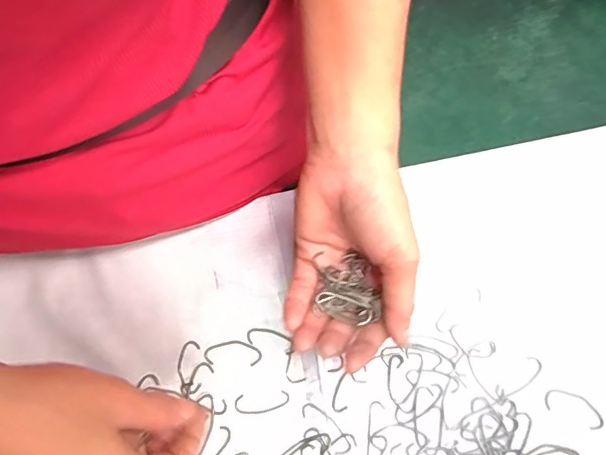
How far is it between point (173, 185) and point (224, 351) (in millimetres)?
124

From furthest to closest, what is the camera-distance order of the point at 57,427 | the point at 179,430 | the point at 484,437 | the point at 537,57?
the point at 537,57 > the point at 484,437 > the point at 179,430 > the point at 57,427

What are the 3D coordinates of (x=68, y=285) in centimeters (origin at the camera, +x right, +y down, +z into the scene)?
(-16.6, 4.1, 35.9)

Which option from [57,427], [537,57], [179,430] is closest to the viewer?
[57,427]

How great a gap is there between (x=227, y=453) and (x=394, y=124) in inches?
9.29

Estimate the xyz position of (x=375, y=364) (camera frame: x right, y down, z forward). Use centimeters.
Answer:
(4.9, 9.2, 33.2)

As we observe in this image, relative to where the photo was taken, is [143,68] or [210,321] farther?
[210,321]

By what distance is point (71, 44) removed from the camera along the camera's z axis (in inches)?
7.75

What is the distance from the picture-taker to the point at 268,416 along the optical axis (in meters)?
0.332

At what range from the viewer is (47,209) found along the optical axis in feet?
0.914

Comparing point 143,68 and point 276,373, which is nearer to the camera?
point 143,68

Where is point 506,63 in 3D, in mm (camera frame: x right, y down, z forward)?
(508, -409, 1215)

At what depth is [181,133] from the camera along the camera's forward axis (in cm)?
27.2

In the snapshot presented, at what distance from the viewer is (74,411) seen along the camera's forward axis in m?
0.223

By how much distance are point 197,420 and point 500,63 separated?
1.203 m

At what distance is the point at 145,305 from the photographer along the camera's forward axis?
35.6 centimetres

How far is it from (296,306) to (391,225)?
0.247 feet

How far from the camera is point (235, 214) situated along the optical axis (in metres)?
0.363

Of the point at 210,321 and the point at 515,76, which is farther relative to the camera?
the point at 515,76

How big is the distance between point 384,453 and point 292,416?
0.211 feet

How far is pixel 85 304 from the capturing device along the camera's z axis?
1.170ft

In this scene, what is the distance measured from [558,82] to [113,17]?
129.6 centimetres

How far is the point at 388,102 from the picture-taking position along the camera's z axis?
0.263m
